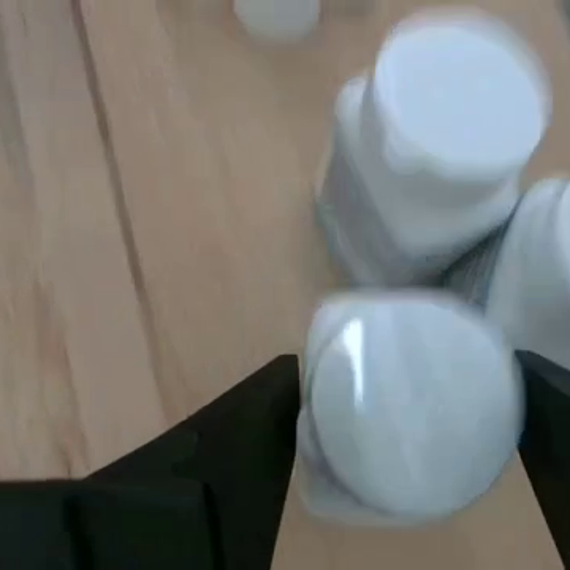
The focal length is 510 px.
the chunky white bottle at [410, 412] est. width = 4.0 cm
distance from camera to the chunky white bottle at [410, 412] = 8.7 cm
